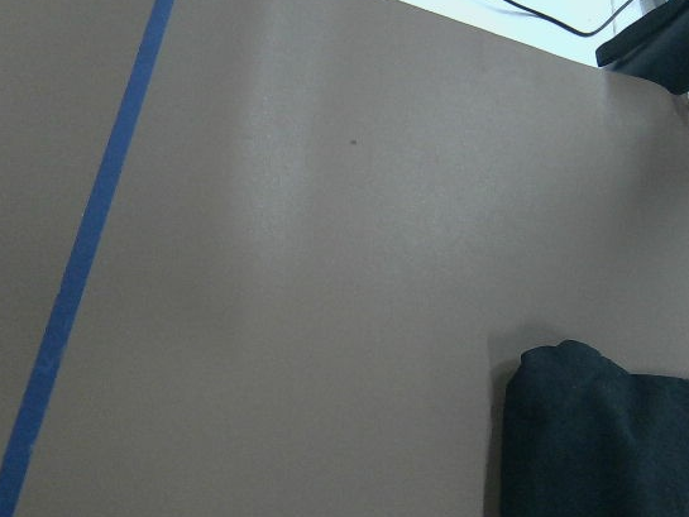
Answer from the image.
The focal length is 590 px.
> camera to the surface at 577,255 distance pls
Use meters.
0.36 meters
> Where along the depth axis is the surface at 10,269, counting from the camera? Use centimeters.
26 centimeters
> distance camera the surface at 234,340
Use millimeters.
282 millimeters
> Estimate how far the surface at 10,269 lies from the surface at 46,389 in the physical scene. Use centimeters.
6 centimeters
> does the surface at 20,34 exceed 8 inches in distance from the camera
Yes
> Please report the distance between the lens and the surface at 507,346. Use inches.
13 inches
